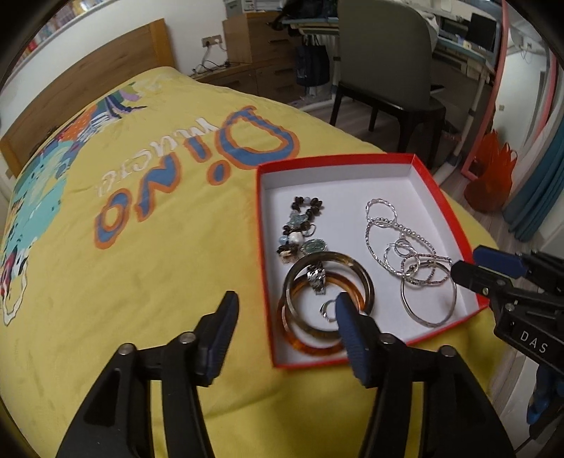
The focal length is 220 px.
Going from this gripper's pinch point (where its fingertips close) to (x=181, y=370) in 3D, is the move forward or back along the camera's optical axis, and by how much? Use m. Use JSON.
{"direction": "back", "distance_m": 0.073}

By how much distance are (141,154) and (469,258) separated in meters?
0.561

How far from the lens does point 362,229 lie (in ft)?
0.733

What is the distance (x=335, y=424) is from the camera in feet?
0.402

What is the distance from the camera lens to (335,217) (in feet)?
0.768

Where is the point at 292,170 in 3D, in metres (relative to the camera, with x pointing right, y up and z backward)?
(0.006, 0.081, -0.243)

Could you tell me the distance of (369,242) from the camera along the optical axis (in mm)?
215

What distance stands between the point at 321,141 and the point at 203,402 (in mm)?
381

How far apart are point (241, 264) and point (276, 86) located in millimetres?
1699

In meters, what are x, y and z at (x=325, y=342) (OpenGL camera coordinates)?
(0.033, -0.086, -0.166)

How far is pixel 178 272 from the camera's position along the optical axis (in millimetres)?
204

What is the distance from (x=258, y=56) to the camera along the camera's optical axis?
3.684 ft

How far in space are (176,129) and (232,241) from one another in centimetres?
36.4

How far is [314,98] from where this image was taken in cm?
146.6

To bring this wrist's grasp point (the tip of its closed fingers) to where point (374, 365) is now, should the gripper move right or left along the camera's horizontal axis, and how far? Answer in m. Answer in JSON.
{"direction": "right", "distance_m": 0.032}

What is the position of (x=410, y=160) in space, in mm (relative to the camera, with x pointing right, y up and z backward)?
(163, 105, -239)

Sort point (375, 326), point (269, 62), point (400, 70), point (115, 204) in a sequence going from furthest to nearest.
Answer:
point (269, 62)
point (400, 70)
point (115, 204)
point (375, 326)

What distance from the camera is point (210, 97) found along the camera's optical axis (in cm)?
51.8

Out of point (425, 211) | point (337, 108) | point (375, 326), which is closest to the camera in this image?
point (375, 326)

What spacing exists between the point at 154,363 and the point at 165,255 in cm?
17.6

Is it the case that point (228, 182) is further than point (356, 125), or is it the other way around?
point (356, 125)

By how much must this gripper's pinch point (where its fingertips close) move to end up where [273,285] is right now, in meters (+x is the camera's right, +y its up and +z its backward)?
(-0.012, -0.006, -0.059)

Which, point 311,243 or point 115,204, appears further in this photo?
point 115,204

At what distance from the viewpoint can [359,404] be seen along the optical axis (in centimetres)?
13.0

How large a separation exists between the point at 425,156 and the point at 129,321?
1.414 metres

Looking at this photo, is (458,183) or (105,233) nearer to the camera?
(105,233)

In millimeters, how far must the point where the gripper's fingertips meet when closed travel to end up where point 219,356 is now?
61
